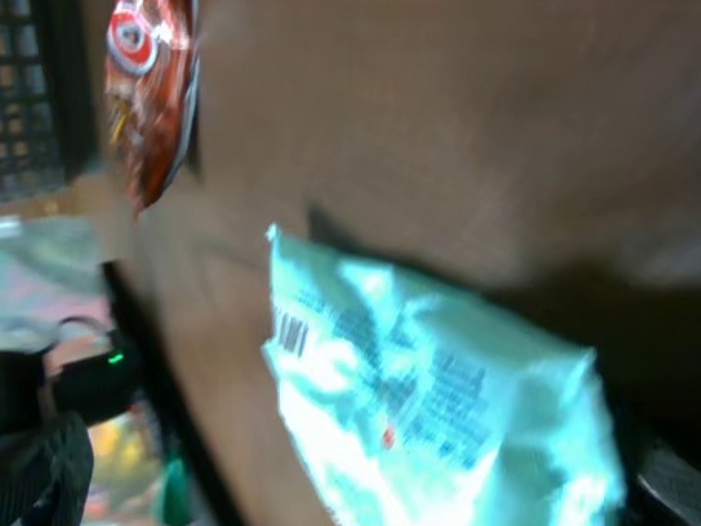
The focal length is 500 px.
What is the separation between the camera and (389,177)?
0.437ft

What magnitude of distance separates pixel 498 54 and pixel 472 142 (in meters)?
0.02

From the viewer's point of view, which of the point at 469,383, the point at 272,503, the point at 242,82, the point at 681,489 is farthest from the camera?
the point at 272,503

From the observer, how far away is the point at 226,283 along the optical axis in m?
0.27

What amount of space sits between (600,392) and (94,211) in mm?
734

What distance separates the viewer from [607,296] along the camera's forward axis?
8.9cm

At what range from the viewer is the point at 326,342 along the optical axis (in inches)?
5.39

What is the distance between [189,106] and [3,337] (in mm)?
966

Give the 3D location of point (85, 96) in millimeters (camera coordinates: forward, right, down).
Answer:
(519, -284, -179)

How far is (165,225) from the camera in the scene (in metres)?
0.35

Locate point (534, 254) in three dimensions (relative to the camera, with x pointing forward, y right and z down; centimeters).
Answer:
(10.0, 3.6, -0.2)

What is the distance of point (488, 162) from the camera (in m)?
0.10

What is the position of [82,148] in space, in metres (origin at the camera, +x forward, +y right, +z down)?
(0.533, -0.295, -0.126)

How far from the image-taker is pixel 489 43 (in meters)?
0.10

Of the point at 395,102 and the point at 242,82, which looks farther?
the point at 242,82

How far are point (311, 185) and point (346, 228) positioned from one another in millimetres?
23

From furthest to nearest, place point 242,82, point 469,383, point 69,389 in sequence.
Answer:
point 69,389, point 242,82, point 469,383

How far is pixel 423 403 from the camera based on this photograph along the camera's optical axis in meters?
0.10

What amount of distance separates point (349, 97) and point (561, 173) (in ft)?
0.23

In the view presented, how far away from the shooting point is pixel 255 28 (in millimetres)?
180

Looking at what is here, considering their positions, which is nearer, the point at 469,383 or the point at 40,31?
the point at 469,383

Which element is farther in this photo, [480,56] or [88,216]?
[88,216]

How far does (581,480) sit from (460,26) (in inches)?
3.48
